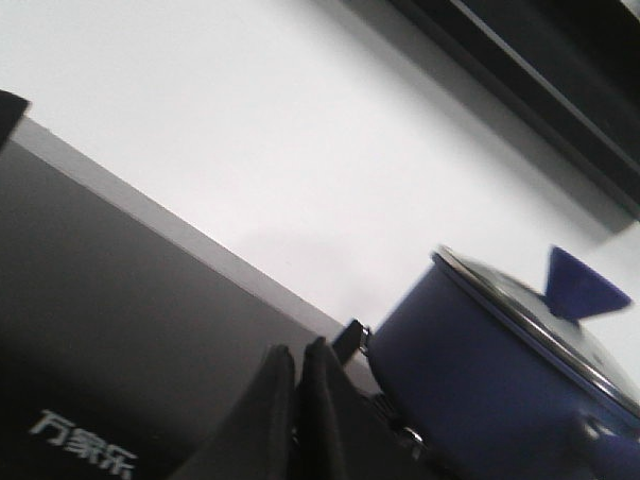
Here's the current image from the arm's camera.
the metal-rimmed lid seen at (560, 335) sideways correction: 14 centimetres to the right
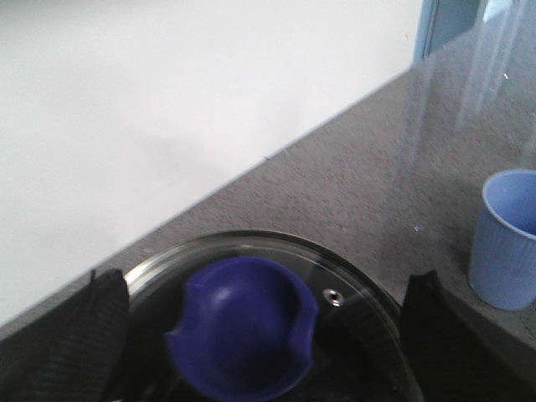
the light blue ribbed cup seen at (503, 257) sideways correction: 18 centimetres to the right
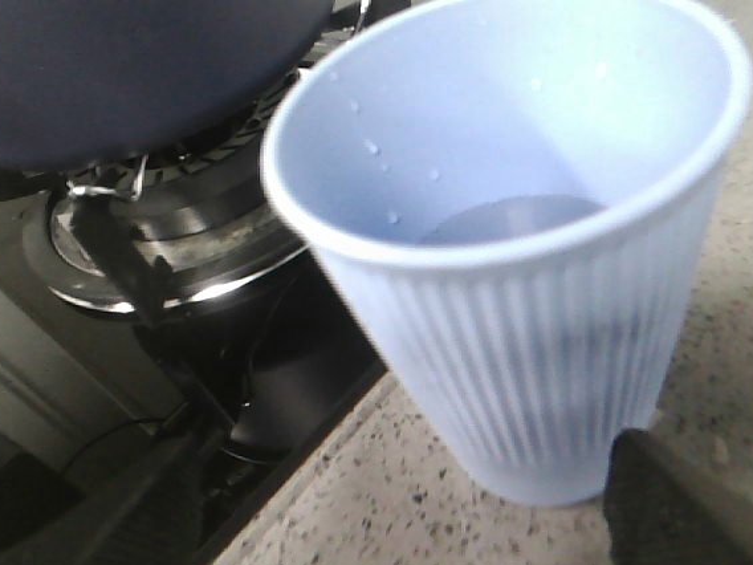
the cup seen at (497, 169) sideways correction: 2 centimetres to the right
